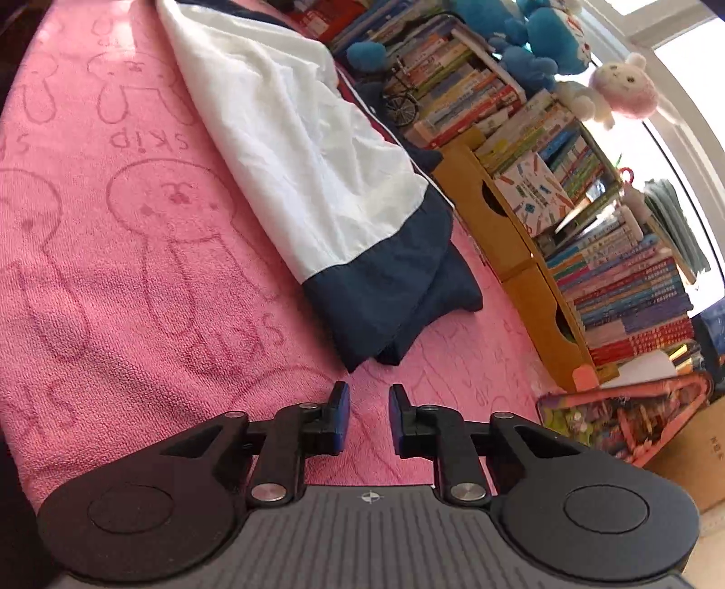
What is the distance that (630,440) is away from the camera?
312mm

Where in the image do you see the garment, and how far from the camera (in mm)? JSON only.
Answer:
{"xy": [390, 290], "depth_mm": 215}

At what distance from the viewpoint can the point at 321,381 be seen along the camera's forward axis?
6.51 inches

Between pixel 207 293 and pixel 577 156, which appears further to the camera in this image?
pixel 577 156

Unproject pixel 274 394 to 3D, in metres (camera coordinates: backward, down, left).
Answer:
(-0.141, 0.036, 0.042)

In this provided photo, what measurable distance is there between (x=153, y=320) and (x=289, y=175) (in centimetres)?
13.5

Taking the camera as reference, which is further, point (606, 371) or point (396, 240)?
point (606, 371)

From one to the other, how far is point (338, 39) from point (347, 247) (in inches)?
25.30

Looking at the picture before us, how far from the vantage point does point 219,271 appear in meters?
0.15

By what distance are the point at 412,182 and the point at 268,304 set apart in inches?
7.99

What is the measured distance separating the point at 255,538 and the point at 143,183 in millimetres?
164

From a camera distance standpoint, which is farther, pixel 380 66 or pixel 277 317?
pixel 380 66

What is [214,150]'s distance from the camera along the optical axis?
0.18m

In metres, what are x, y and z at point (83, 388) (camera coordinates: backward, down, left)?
(-0.081, 0.025, 0.096)

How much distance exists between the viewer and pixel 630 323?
473 mm

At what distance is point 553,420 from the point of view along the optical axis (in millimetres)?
387

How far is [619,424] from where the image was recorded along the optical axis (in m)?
0.33

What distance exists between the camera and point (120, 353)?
97mm
